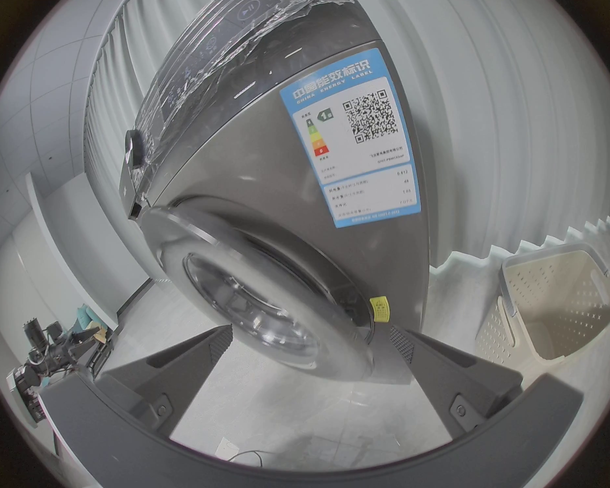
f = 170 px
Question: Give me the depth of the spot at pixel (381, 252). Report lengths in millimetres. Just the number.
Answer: 136

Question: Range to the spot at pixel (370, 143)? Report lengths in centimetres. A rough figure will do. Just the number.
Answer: 9

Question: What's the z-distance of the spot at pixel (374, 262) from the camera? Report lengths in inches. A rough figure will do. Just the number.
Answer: 6

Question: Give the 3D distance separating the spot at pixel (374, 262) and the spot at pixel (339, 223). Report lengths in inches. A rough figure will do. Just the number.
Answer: 2

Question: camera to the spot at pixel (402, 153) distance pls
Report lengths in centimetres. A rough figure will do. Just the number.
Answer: 9

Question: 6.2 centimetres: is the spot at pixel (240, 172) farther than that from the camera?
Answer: yep

